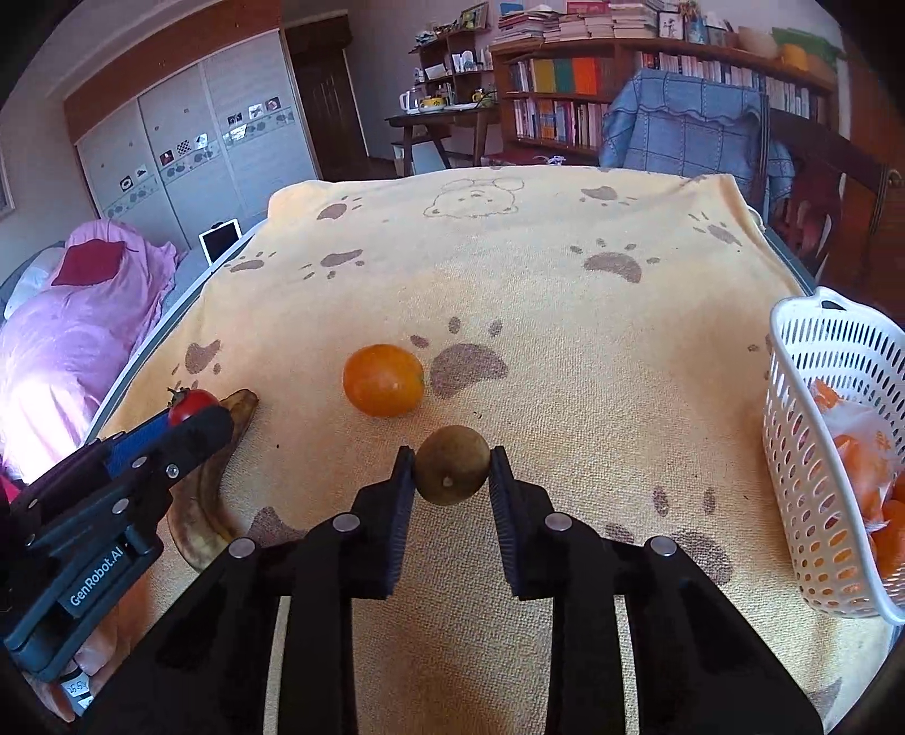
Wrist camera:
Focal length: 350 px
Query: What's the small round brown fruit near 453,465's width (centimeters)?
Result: Probably around 2.4 centimeters.
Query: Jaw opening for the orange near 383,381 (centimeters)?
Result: The orange near 383,381: about 4.1 centimeters.
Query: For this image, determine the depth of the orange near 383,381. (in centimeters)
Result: About 16.6 centimeters.
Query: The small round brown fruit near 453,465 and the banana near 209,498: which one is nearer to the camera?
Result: Closer: the small round brown fruit
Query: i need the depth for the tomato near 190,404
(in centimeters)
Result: About 12.0 centimeters.
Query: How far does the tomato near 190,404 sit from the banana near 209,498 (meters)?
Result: They're about 0.065 meters apart.
